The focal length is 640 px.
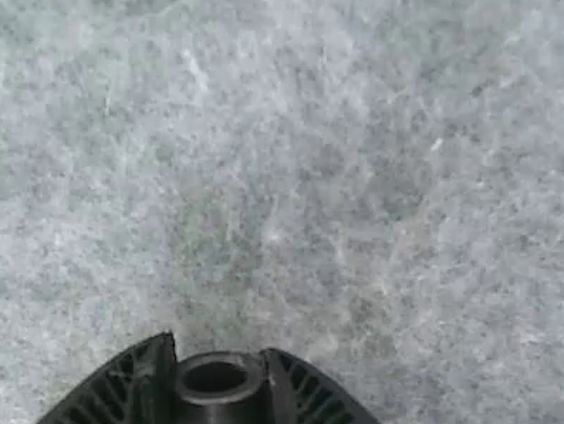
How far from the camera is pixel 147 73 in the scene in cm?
12.4

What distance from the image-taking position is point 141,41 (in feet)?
0.405

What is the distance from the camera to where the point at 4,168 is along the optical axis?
0.407 feet

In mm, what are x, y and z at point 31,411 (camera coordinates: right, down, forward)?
(-51, 41, 126)

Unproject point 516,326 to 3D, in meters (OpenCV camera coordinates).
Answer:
(0.047, 0.023, 0.128)

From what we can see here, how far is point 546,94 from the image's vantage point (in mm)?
126

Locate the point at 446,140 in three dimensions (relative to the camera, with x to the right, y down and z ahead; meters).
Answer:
(0.032, -0.014, 0.126)

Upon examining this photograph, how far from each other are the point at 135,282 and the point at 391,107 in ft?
0.198

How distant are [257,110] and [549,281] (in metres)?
0.066

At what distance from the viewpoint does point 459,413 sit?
0.129 metres

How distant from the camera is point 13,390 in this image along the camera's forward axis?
0.126 metres

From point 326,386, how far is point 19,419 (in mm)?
65

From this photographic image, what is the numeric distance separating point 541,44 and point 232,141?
0.201 ft

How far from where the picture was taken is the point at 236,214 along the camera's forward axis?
4.95 inches

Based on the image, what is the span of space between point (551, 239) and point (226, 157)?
6.6 centimetres

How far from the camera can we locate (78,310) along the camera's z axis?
126 mm

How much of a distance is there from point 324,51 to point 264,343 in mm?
58

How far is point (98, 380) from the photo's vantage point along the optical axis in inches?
4.17
